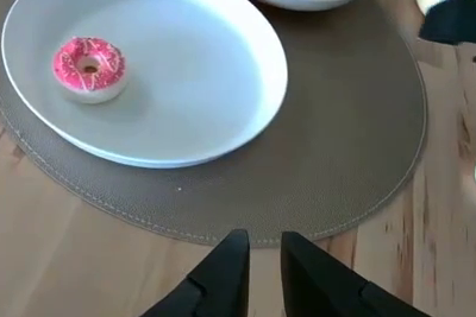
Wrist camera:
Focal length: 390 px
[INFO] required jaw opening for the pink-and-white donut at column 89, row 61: 4.6 cm
